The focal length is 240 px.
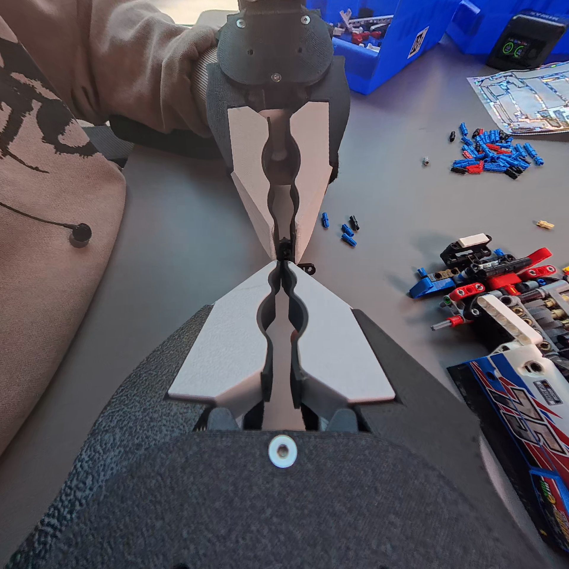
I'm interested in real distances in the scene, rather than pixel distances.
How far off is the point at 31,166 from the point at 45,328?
0.125 m

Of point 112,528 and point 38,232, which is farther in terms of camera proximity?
point 38,232

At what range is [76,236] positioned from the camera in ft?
0.618

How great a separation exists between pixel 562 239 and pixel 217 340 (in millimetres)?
340

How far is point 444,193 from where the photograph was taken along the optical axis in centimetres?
26.3

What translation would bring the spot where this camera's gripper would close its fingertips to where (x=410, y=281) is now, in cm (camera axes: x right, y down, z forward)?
(11.1, 1.1, 5.8)

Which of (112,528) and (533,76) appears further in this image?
(533,76)

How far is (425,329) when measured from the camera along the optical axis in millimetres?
191

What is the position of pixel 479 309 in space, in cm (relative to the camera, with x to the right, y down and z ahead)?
(14.1, 1.8, 17.3)

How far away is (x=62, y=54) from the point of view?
22.3 cm

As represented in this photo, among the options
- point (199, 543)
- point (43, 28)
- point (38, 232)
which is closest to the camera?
point (199, 543)

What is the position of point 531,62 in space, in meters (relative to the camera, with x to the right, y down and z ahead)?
(0.385, -0.346, 0.372)

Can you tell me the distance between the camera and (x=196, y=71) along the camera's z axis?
0.729ft

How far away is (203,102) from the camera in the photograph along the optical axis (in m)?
0.234

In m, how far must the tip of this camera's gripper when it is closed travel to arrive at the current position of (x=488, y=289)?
0.165

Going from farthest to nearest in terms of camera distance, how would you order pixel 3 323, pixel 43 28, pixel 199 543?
pixel 43 28 → pixel 3 323 → pixel 199 543

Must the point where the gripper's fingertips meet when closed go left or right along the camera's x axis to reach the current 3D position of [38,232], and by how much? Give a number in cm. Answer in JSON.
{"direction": "left", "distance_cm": 18.2}

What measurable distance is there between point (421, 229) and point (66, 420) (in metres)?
0.326

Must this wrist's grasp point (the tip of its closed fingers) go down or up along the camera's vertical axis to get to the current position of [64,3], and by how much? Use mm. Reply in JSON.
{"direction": "up", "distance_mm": 232}

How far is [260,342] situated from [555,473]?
18.4 cm

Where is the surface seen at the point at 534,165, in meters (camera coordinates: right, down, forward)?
(0.300, -0.143, 0.287)

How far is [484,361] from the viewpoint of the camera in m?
0.158

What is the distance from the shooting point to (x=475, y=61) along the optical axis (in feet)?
1.359

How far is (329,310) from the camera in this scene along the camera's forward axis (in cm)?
9.4

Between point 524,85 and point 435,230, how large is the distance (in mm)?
336

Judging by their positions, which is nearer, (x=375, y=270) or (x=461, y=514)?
(x=461, y=514)
